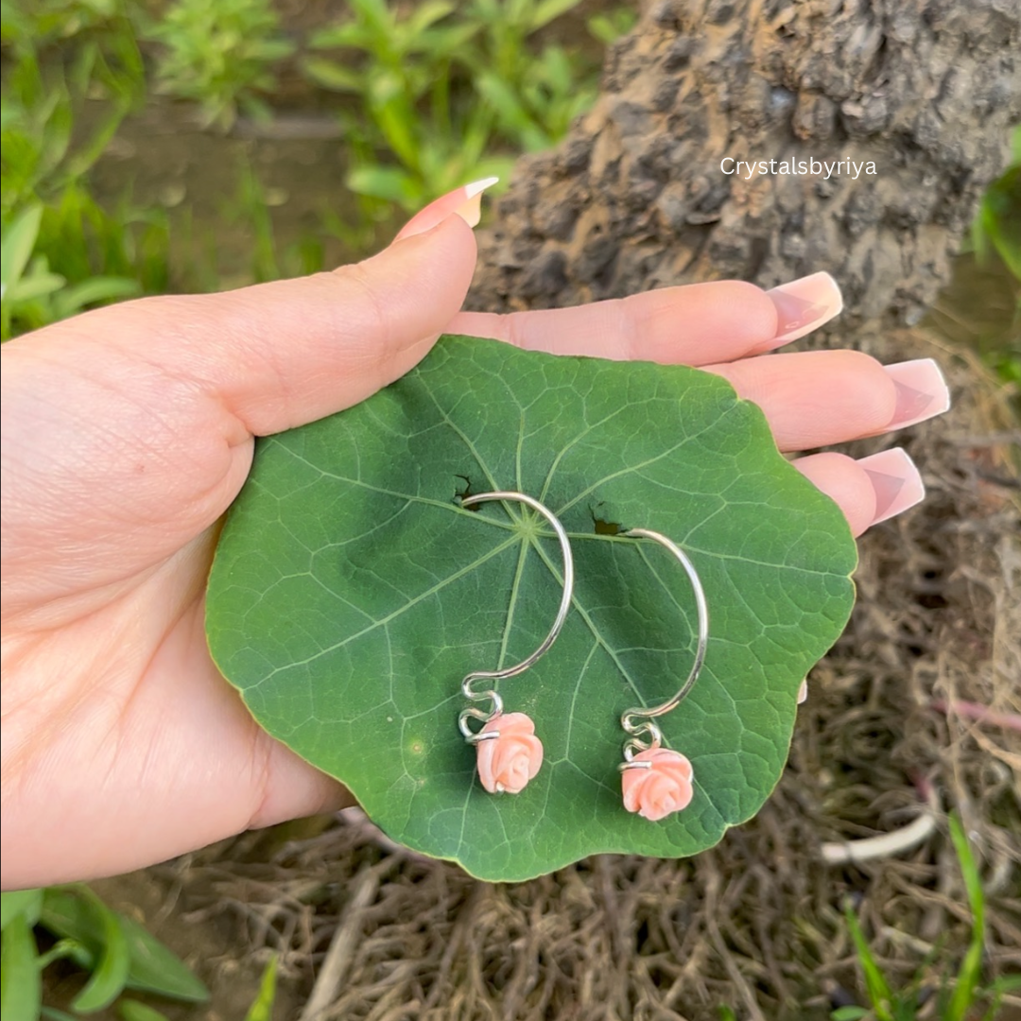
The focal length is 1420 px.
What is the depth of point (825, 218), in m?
0.278
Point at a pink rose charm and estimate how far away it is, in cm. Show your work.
Position in the image: (509, 753)
Opposite edges: (499, 793), (519, 713)
Apparent size = sqrt((519 - 499)**2 + (793 - 713)**2) = 82 px
Actual size ~ 1.3 cm
Depth = focal length * actual size / apparent size = 1420 * 1.3 / 82 = 22.5 cm
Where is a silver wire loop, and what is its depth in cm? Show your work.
Position in the image: (537, 653)
Opposite edges: (475, 743), (545, 507)
Apparent size = sqrt((545 - 475)**2 + (743 - 507)**2) = 246 px
Actual size ~ 4.1 cm
Depth = focal length * actual size / apparent size = 1420 * 4.1 / 246 = 23.7 cm
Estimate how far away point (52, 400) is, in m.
0.229
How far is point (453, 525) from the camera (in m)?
0.249
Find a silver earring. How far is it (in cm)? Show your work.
Position in the image: (500, 727)
Opposite edges: (496, 792), (537, 500)
Apparent size = sqrt((537 - 496)**2 + (792 - 500)**2) = 295 px
Actual size ~ 4.8 cm
Depth = focal length * actual size / apparent size = 1420 * 4.8 / 295 = 23.1 cm
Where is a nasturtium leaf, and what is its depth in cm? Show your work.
Position in the image: (487, 592)
Opposite edges: (212, 597), (850, 592)
Apparent size = sqrt((850 - 212)**2 + (597 - 592)**2) = 638 px
Actual size ~ 10.9 cm
Depth = focal length * actual size / apparent size = 1420 * 10.9 / 638 = 24.3 cm
